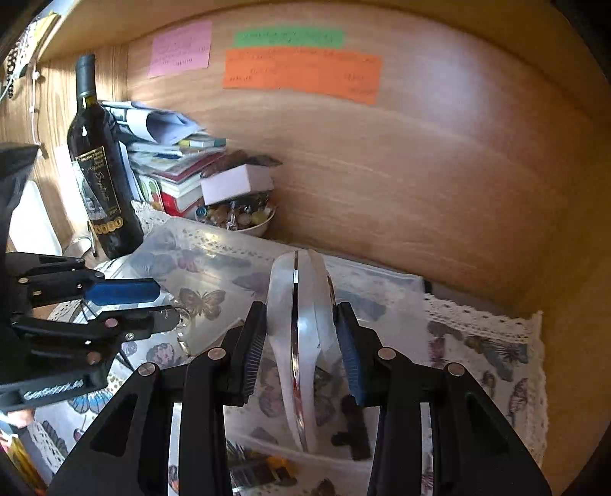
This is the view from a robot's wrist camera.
sensor-to-pixel x=185, y=200 distance:
275 mm
pixel x=223, y=369 depth from viewpoint:
73 mm
pixel x=234, y=101 distance from viewpoint:
269 mm
